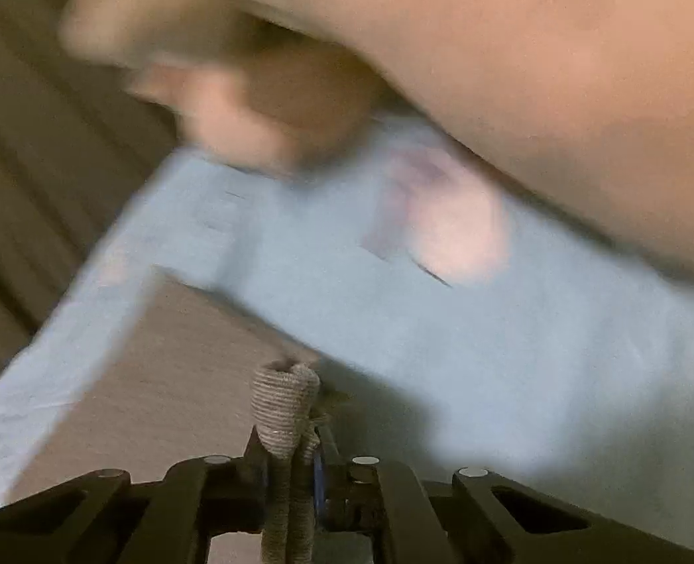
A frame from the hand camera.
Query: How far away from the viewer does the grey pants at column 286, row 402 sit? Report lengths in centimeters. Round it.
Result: 11
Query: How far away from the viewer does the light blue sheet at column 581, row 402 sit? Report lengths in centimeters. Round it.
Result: 16
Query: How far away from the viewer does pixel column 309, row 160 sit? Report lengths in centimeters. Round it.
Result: 38
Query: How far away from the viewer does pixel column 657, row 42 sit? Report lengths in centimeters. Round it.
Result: 13
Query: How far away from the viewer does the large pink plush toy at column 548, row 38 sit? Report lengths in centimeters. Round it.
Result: 16
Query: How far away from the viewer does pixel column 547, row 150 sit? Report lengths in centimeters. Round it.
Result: 18
